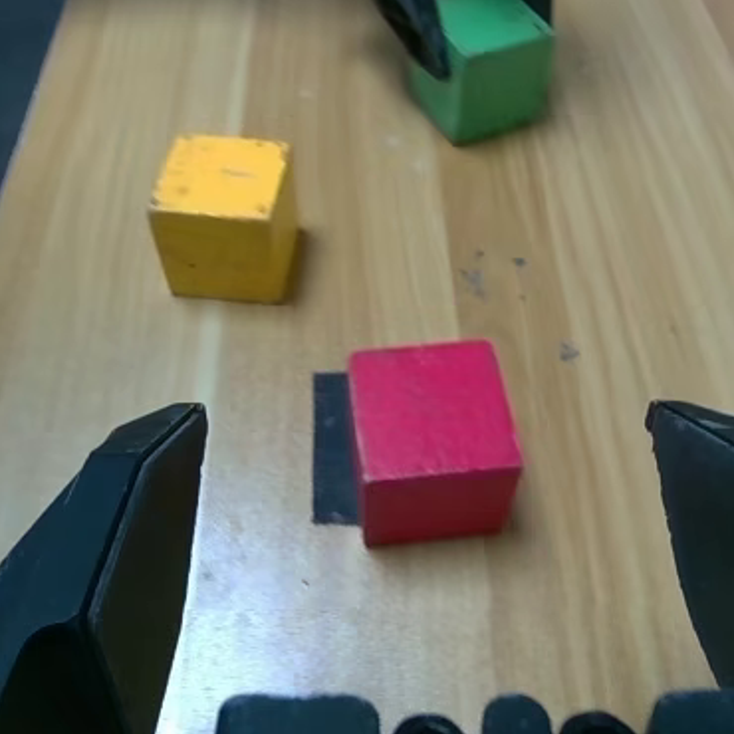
the green block at (x=500, y=42) to the red block at (x=433, y=429) straight line ... 172mm
lens-to-green block at (x=500, y=42) distance ... 288mm
the red block at (x=433, y=429) est. width ... 40mm
the red block at (x=433, y=429) depth (from camera) ... 194mm
